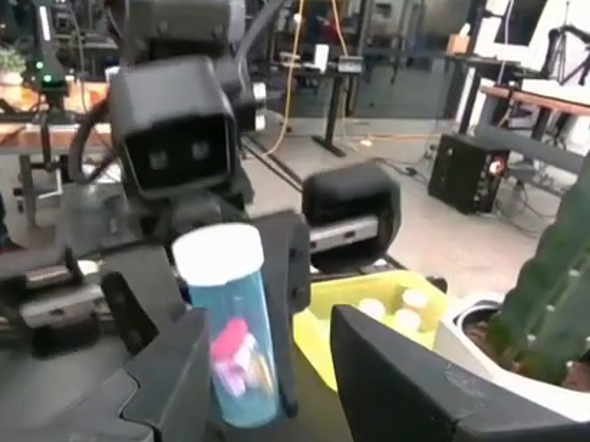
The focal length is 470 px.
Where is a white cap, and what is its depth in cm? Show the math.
Location: (217, 253)
Opposite edges: (175, 265), (261, 244)
Span in pixels = √((261 − 175)² + (265 − 244)²) = 89 px
True span ≈ 2.6 cm
Distance = focal length × true span / span in pixels = 470 × 2.6 / 89 = 13.7 cm
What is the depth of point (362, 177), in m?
0.213
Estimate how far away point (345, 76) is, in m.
4.112
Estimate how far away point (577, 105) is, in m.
2.602
